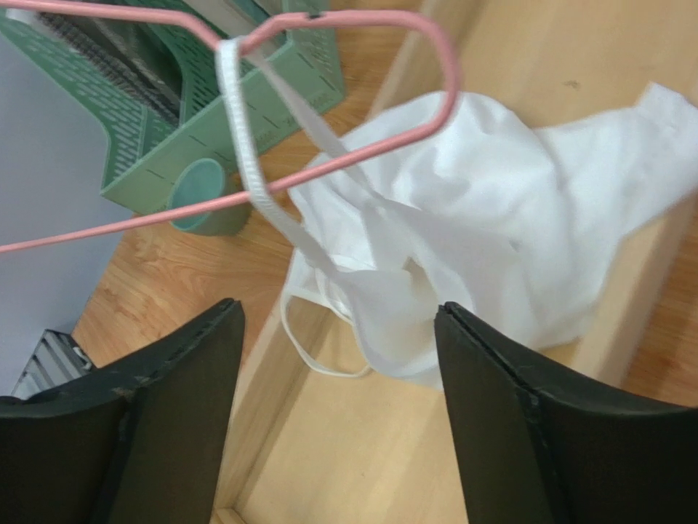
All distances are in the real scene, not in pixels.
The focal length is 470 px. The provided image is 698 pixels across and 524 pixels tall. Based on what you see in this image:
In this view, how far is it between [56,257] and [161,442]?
0.769 m

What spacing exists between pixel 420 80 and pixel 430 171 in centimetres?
9.9

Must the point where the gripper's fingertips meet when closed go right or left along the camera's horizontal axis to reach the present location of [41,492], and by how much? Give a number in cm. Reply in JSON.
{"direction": "left", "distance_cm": 3.4}

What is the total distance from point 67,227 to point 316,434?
57.5cm

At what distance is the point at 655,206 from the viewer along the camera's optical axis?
23.8cm

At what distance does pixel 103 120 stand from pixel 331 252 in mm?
461

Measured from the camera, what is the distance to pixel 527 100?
36.8 centimetres

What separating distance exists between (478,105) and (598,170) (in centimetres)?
9.6

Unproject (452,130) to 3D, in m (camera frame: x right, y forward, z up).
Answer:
(0.079, 0.357, 0.100)

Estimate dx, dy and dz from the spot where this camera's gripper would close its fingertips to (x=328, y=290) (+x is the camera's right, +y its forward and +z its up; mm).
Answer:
(-13, 222, -5)

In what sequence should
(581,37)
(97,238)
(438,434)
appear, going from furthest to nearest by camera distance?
1. (97,238)
2. (581,37)
3. (438,434)

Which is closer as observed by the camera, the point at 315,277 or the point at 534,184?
the point at 534,184

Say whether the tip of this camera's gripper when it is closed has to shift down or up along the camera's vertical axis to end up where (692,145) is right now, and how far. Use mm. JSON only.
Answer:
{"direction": "up", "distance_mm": 72}

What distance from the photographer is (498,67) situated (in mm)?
396

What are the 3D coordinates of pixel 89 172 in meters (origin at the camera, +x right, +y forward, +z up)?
(-0.404, 0.718, 0.140)

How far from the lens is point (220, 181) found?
489 mm

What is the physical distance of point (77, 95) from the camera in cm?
61.8

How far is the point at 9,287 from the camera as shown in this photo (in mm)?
693

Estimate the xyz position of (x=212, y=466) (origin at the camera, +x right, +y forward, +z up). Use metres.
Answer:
(-0.035, 0.119, -0.052)

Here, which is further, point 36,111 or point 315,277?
point 36,111

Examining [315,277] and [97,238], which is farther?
[97,238]

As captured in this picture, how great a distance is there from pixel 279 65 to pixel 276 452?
36.1cm

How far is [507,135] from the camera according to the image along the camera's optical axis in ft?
1.068

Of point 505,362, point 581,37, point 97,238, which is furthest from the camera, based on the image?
point 97,238

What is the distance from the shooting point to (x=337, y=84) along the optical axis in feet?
1.642

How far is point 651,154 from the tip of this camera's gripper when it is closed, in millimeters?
199

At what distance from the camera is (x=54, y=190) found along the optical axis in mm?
694
